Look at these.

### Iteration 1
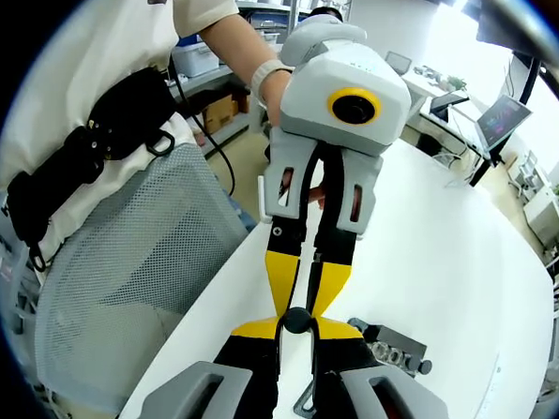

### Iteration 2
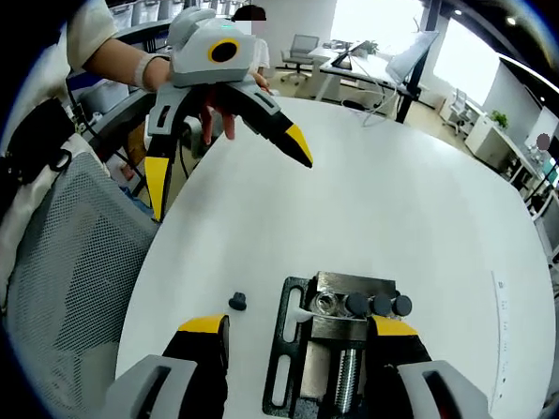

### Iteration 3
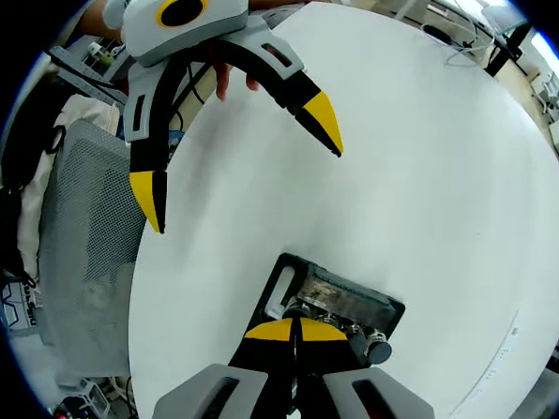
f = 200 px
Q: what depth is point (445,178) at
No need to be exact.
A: It's about 17 cm away.
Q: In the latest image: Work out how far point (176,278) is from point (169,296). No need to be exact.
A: 3 cm or so.
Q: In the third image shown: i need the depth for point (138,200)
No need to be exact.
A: Estimated at 12 cm.
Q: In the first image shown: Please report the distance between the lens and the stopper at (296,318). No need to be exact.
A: 11 cm from the camera.
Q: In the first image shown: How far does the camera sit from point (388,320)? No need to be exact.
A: 22 cm or so.
